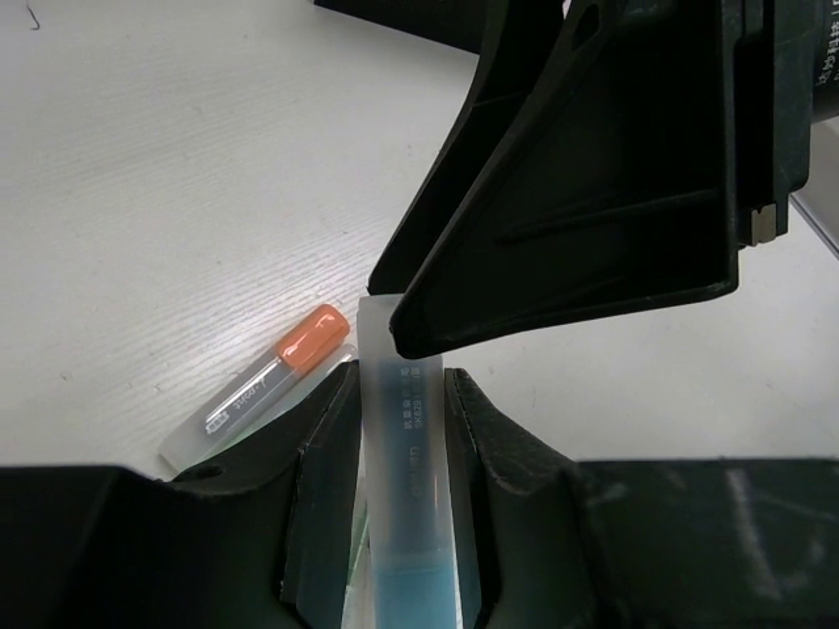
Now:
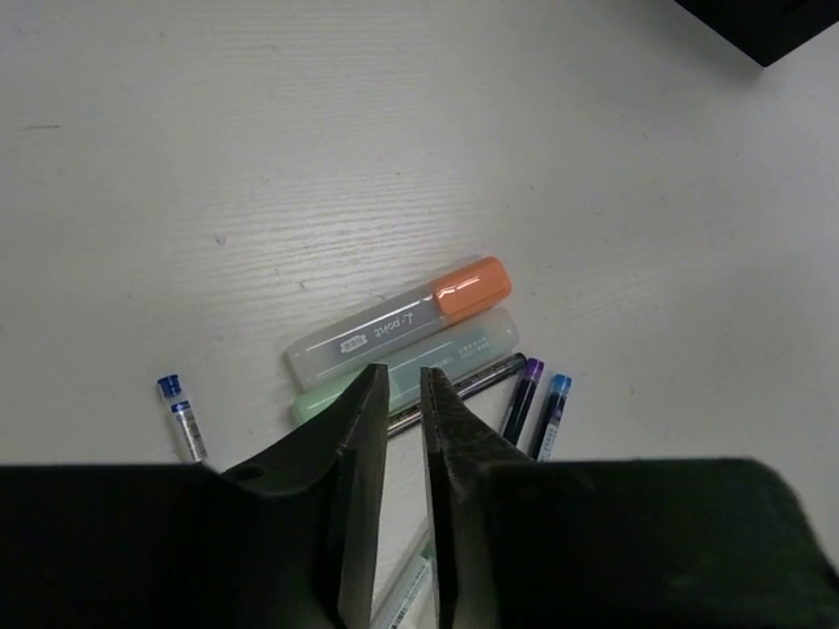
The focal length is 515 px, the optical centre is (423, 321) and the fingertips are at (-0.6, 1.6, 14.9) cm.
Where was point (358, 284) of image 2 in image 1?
[210, 369]
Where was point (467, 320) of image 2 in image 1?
[317, 366]
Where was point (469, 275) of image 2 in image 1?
[307, 327]
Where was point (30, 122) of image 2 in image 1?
out of view
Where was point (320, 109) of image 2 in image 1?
[128, 231]
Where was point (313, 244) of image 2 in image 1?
[158, 349]
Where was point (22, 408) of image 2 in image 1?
out of view
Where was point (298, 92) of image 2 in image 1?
[102, 223]
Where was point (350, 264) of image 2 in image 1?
[198, 354]
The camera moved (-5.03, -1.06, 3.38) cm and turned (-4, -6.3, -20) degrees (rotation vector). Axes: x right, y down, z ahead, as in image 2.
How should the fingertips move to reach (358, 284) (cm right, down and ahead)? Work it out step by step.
In image 1: (210, 369)
Lens distortion: small
Corrected for the turn = (210, 369) rotated by (4, 6.3, 20) degrees = (275, 269)
Shift in x = 275 − 358 = -83 px
Pixels from centre = 275 − 423 = -148 px
Depth = (focal length × move right − pixels from centre × move ahead) / shift = (515 × (-5.03) − (-148) × 3.38) / (-83) = (-2590.45 − (-500.24)) / (-83) = -2090.21 / (-83) = 25.2 cm
Right of the camera = (x − centre x) × depth / focal length = (358 − 423) × 25.2 / 515 = -3.2 cm
Down from the camera = (y − centre y) × depth / focal length = (284 − 321) × 25.2 / 515 = -1.8 cm
From the fingertips = (right, down, depth) − fingertips = (-3.2, -1.8, 25.2) − (-0.6, 1.6, 14.9) = (-2.6, -3.4, 10.3) cm
Would the fingertips close on that exact spot? no
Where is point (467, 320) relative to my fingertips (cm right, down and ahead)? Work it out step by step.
In image 1: (317, 366)
Lens distortion: small
Corrected for the turn = (317, 366) rotated by (4, 6.3, 20) degrees = (371, 302)
Shift in x = 371 − 467 = -96 px
Pixels from centre = 371 − 423 = -52 px
Depth = (focal length × move right − pixels from centre × move ahead) / shift = (515 × (-5.03) − (-52) × 3.38) / (-96) = (-2590.45 − (-175.76)) / (-96) = -2414.69 / (-96) = 25.2 cm
Right of the camera = (x − centre x) × depth / focal length = (467 − 423) × 25.2 / 515 = 2.2 cm
Down from the camera = (y − centre y) × depth / focal length = (320 − 321) × 25.2 / 515 = 0.0 cm
From the fingertips = (right, down, depth) − fingertips = (2.2, 0.0, 25.2) − (-0.6, 1.6, 14.9) = (2.8, -1.6, 10.3) cm
Would the fingertips close on that exact spot? no
